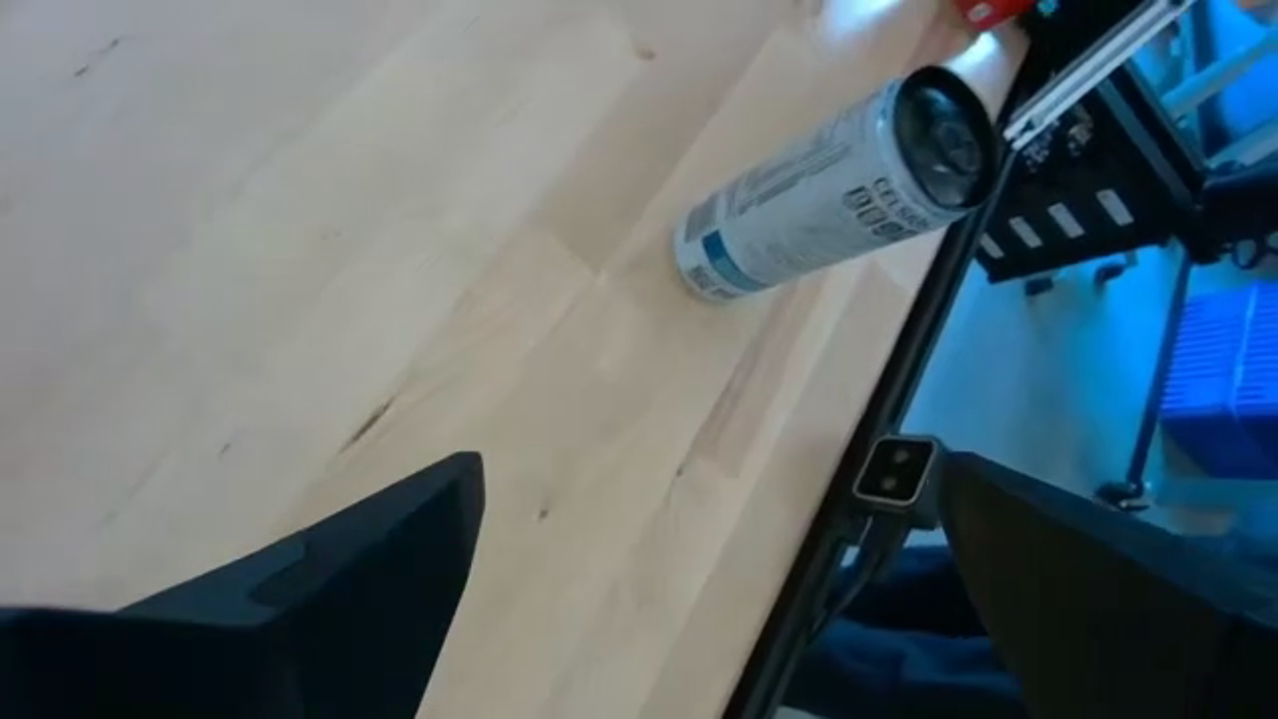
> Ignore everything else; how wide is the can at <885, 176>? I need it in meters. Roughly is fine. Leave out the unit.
0.05
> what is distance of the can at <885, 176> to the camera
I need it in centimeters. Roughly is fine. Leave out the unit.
23
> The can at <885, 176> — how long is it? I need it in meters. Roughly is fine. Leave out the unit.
0.16
